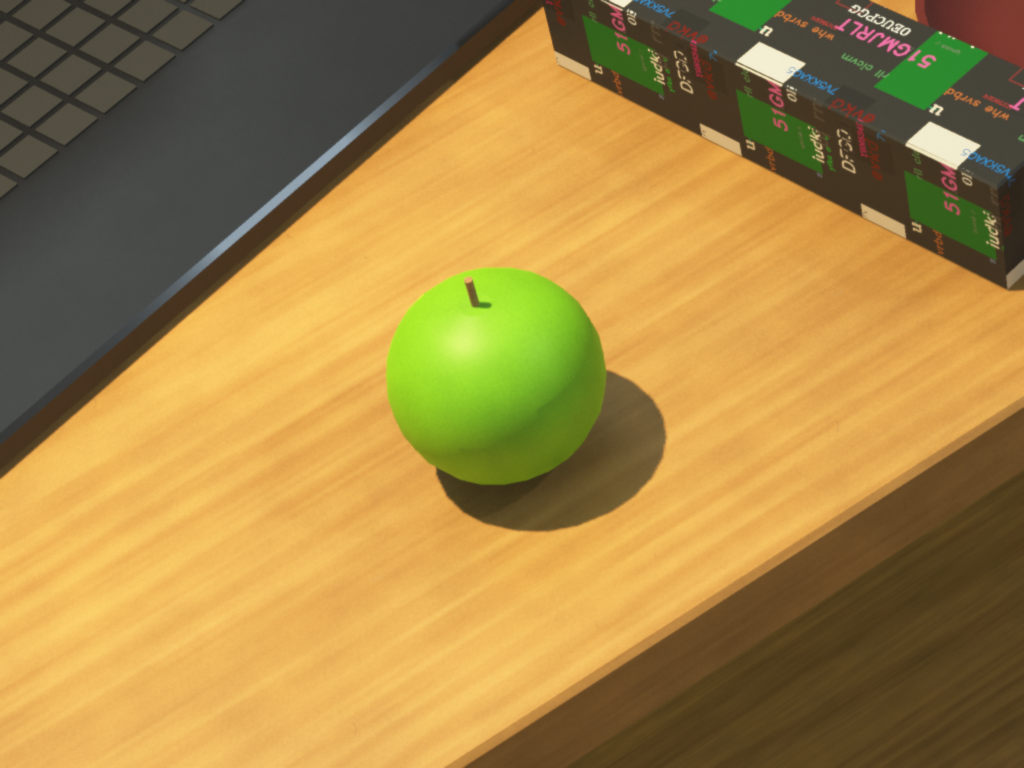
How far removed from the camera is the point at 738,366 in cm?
86.9

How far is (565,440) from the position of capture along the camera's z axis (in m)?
0.827

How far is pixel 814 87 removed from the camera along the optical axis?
2.900ft

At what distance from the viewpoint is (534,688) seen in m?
0.800

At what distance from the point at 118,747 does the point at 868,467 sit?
230mm

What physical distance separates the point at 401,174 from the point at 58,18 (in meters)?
0.161

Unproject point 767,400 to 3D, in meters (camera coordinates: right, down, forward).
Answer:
(0.076, 0.005, 0.857)

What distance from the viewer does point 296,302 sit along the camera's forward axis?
927mm

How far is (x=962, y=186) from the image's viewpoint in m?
0.851

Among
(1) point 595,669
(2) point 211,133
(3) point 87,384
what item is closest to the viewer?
(1) point 595,669

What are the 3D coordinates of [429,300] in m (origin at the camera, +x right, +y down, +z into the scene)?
(-0.024, -0.024, 0.833)

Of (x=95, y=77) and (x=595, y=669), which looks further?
(x=95, y=77)

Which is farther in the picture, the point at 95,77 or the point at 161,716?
the point at 95,77

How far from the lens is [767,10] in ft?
2.997

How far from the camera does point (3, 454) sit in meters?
0.897

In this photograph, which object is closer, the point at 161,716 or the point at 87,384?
the point at 161,716

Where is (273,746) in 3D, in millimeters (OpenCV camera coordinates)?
(-67, 102, 804)

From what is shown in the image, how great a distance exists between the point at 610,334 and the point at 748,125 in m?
0.086

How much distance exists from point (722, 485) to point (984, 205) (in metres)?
0.114

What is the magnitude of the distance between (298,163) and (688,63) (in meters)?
0.136

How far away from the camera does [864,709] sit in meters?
1.741

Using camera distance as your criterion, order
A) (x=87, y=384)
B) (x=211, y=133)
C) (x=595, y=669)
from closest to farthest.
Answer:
(x=595, y=669), (x=87, y=384), (x=211, y=133)

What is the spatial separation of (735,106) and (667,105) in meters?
0.037
